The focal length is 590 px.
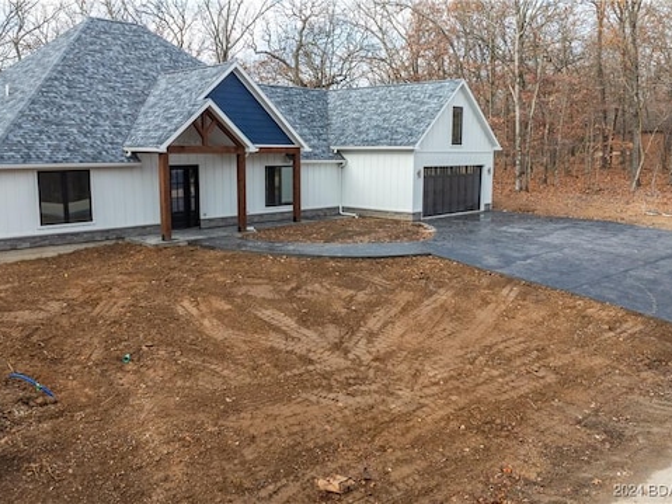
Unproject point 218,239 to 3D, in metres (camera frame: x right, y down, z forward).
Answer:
(-3.26, -0.35, 16.34)

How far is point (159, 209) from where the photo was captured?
16.9 m

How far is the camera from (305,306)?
431 inches

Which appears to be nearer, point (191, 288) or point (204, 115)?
point (191, 288)

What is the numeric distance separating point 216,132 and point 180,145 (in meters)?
1.73

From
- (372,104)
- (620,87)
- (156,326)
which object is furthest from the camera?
(620,87)

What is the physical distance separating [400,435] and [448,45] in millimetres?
33012

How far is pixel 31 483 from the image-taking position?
5389mm

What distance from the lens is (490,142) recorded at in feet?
79.3

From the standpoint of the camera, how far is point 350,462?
5849 mm

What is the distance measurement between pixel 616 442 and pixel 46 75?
16.5 m

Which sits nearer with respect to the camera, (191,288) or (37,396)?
(37,396)

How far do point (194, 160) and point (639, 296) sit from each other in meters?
12.2

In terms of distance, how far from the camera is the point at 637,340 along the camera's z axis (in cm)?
965

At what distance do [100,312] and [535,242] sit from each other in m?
11.7

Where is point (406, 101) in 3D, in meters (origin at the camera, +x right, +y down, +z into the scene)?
(2.63, -5.64, 22.30)

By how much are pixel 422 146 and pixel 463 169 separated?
10.1 ft

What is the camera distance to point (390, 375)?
8.15 meters

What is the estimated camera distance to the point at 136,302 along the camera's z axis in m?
10.8

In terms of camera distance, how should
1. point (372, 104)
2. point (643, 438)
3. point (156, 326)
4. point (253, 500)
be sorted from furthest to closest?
point (372, 104)
point (156, 326)
point (643, 438)
point (253, 500)

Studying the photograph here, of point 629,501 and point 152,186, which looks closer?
point 629,501

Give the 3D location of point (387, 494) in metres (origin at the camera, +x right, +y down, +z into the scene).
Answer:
(0.46, 2.18, 5.32)

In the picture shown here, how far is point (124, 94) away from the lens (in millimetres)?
17493
